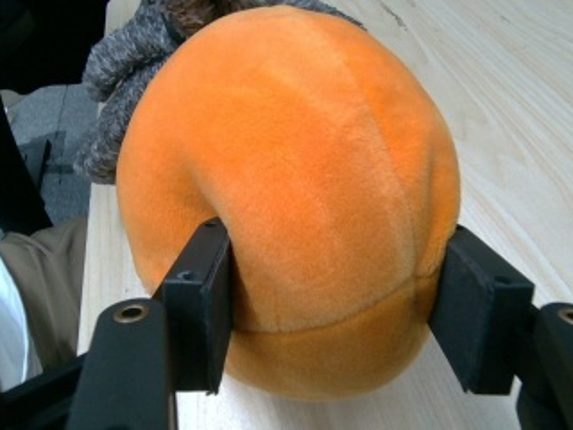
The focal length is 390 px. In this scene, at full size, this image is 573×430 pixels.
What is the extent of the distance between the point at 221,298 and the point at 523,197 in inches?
7.84

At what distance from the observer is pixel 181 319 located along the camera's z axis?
7.0 cm

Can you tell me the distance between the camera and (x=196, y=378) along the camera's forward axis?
0.240ft

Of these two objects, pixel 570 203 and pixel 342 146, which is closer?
pixel 342 146

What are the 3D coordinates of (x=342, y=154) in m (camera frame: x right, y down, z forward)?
(0.011, -0.012, 0.076)

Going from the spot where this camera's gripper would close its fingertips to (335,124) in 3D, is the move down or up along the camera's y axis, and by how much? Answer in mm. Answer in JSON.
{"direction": "up", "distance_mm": 24}

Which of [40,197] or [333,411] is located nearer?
[333,411]

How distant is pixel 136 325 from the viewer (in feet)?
0.206

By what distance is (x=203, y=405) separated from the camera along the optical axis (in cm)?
16.5

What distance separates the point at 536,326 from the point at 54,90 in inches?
72.16

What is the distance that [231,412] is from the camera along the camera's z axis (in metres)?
0.162

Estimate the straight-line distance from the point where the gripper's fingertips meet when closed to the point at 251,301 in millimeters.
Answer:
35

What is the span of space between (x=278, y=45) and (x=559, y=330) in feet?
0.242

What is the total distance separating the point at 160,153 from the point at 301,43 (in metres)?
0.041

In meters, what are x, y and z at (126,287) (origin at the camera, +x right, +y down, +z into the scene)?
(-0.084, 0.038, 0.204)

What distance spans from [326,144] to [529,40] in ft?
1.047

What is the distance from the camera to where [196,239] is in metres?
0.084

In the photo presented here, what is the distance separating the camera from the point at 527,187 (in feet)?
0.711

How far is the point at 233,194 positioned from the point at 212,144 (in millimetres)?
12

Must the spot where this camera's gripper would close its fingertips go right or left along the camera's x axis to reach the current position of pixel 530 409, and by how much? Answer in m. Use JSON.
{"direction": "right", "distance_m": 0.032}

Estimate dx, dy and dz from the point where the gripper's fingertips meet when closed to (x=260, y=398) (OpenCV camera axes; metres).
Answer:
(-0.021, 0.071, 0.052)

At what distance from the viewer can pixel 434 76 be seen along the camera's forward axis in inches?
11.35

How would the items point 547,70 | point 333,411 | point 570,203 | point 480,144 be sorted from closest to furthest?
point 333,411 → point 570,203 → point 480,144 → point 547,70

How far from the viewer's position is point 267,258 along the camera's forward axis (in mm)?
78

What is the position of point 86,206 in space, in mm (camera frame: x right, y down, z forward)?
(-586, -24, 1146)

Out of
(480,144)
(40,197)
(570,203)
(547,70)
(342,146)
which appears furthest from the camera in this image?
(40,197)
